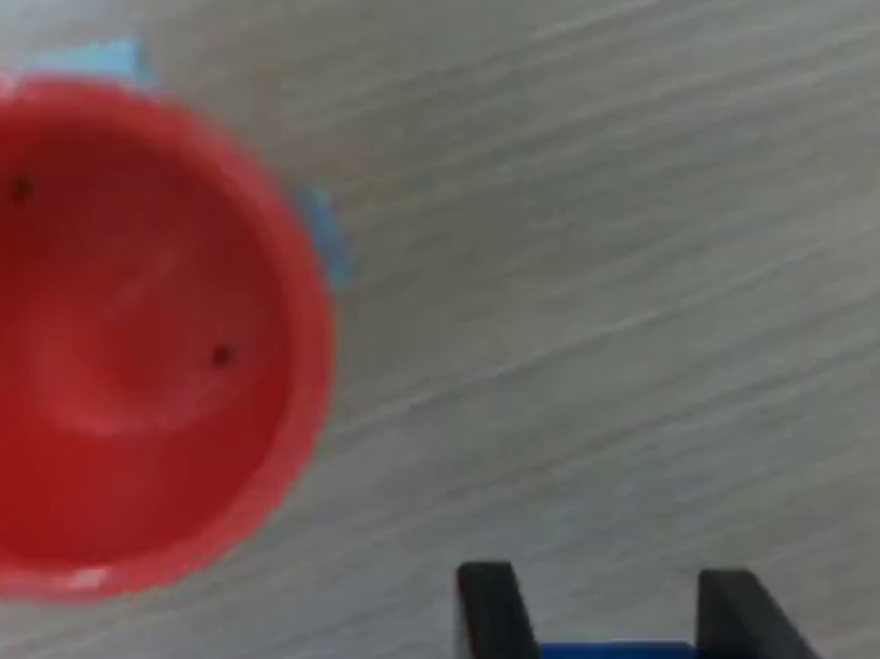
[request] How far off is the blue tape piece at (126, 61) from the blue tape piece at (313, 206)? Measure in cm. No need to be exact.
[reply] 5 cm
